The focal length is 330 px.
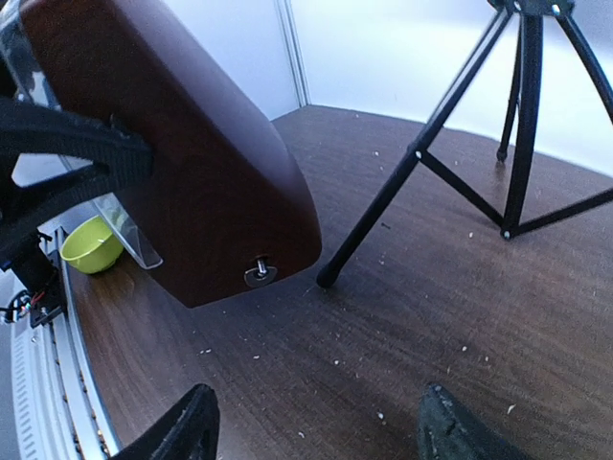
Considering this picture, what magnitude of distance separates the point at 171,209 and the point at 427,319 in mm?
235

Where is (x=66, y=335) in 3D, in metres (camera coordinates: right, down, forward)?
(-0.316, 0.139, 0.321)

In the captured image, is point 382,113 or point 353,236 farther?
point 382,113

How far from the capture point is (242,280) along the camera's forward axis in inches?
7.48

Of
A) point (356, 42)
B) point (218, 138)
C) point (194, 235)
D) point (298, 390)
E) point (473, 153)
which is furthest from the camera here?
point (356, 42)

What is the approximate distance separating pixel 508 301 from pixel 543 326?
0.144ft

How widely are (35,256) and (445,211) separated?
596mm

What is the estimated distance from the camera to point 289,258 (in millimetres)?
186

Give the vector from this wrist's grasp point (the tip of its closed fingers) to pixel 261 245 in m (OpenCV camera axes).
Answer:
(-0.028, -0.045, 0.078)

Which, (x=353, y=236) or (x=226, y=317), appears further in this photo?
(x=226, y=317)

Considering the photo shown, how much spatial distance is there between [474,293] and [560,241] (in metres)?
0.145

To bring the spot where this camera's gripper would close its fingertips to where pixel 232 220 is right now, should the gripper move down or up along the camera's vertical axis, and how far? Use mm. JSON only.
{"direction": "up", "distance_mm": 58}

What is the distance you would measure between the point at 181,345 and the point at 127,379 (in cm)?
7.0

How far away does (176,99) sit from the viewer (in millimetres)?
94

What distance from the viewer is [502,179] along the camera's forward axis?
16.54 inches

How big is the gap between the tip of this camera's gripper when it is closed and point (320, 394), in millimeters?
164

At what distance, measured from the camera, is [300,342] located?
28.0 centimetres

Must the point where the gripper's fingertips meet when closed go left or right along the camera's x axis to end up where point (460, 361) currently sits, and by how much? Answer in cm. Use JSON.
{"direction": "right", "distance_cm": 12.1}

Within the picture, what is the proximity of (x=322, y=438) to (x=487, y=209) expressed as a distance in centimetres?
26.4

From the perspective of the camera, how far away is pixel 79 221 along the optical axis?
1.950 feet

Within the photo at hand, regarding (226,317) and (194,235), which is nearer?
(194,235)

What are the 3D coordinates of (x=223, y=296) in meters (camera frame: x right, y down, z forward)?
(-0.056, 0.044, 0.200)

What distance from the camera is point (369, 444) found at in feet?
0.643

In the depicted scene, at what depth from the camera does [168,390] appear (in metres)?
0.254

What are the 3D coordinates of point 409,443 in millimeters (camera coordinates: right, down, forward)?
(70, 154, 190)

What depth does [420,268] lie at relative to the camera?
323mm

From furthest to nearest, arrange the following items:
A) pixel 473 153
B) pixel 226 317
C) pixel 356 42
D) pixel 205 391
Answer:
pixel 356 42 > pixel 473 153 > pixel 226 317 > pixel 205 391
